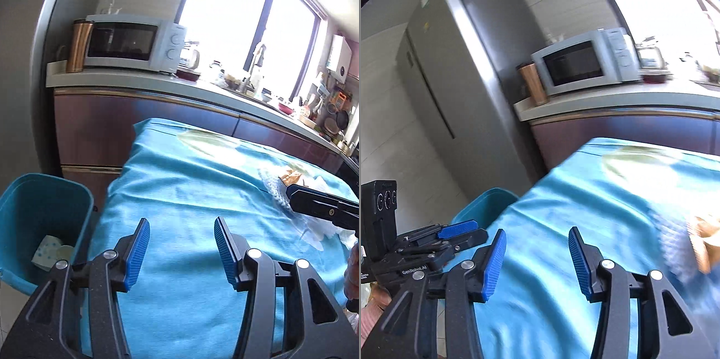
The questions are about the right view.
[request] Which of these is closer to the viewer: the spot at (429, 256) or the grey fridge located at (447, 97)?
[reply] the spot at (429, 256)
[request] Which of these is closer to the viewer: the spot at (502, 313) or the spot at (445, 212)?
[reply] the spot at (502, 313)
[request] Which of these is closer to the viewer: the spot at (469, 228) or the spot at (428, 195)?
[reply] the spot at (469, 228)
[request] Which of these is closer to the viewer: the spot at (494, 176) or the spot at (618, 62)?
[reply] the spot at (618, 62)
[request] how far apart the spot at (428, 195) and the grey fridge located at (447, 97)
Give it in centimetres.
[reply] around 81 cm
